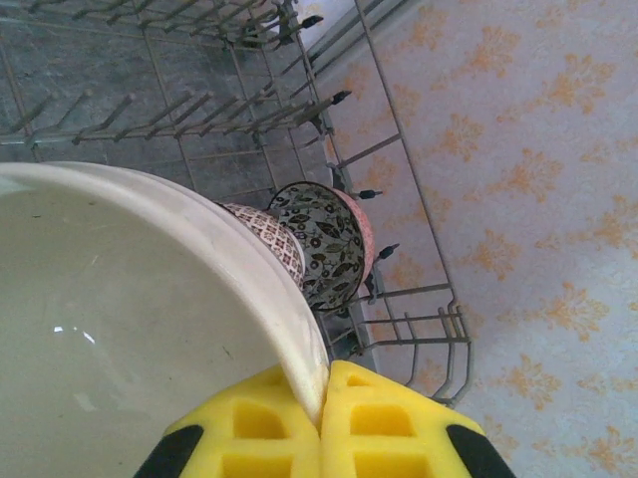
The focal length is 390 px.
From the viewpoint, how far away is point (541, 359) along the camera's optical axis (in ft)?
1.350

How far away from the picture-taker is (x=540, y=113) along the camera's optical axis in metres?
0.392

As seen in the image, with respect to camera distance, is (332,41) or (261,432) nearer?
(261,432)

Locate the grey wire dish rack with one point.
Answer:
(399, 299)

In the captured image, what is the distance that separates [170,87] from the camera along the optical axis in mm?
395

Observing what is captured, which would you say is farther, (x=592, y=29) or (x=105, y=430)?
(x=592, y=29)

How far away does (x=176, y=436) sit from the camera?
6.0 centimetres

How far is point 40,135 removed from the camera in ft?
1.000

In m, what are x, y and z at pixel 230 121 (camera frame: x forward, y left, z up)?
(0.433, 0.103, 0.127)

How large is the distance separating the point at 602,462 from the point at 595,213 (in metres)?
0.245

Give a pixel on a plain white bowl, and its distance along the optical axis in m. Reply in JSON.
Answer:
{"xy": [130, 319], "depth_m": 0.124}

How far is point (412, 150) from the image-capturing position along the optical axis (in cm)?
50.3

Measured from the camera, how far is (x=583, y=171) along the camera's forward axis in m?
0.370

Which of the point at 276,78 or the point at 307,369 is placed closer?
the point at 307,369

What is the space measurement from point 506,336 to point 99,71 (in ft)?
1.620

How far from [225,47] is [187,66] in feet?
0.212

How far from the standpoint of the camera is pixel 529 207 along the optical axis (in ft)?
1.337

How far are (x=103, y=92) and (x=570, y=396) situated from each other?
54.0 cm

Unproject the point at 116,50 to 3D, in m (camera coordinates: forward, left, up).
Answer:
(0.365, 0.196, 0.176)
